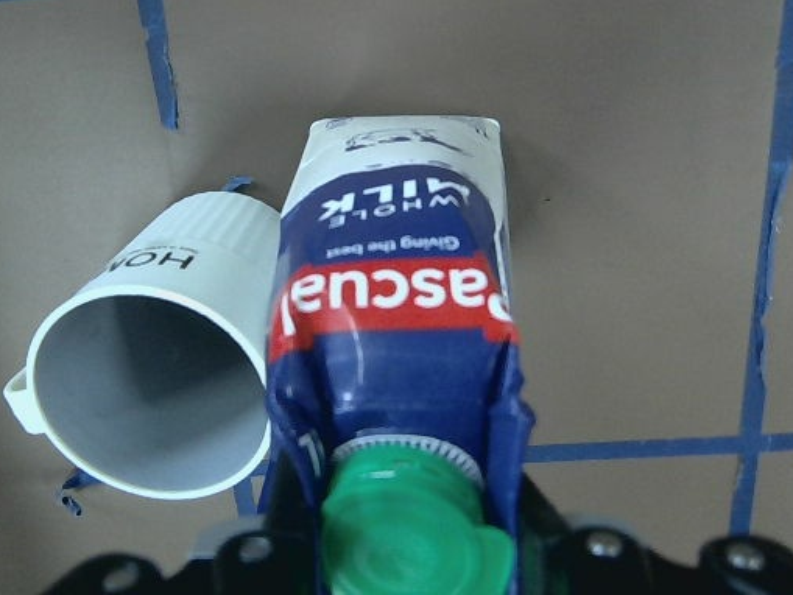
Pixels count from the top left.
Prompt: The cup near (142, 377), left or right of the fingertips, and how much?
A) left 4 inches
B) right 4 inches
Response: A) left 4 inches

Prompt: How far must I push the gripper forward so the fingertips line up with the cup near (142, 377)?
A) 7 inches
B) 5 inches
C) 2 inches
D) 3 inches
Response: B) 5 inches

